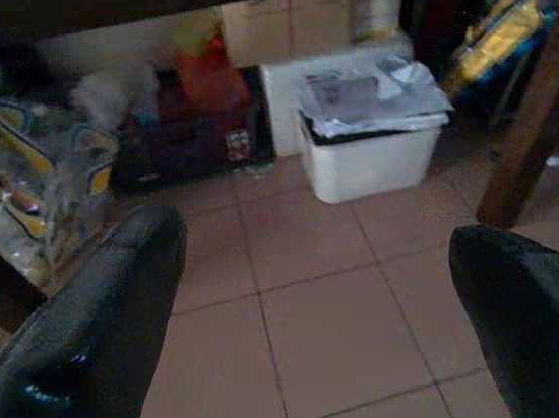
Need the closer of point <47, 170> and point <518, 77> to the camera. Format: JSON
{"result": "point <47, 170>"}

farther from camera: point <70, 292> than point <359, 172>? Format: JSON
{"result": false}

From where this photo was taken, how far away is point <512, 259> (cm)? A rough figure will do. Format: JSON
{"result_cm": 8}

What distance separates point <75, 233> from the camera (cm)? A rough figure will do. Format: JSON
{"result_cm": 100}

